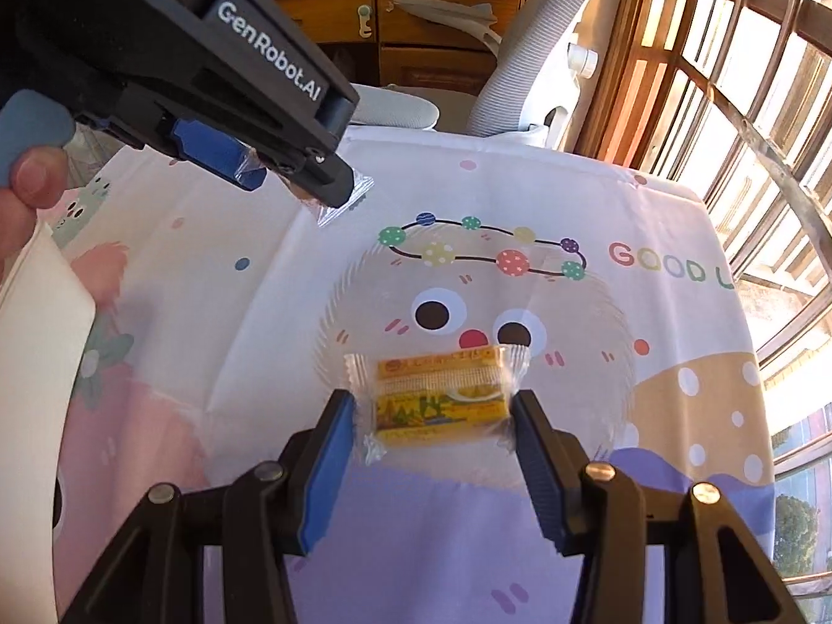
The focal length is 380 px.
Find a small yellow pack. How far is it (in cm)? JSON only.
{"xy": [453, 397], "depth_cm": 11.2}
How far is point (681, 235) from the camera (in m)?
0.25
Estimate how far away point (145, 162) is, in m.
0.31
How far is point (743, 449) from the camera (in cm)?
15.1
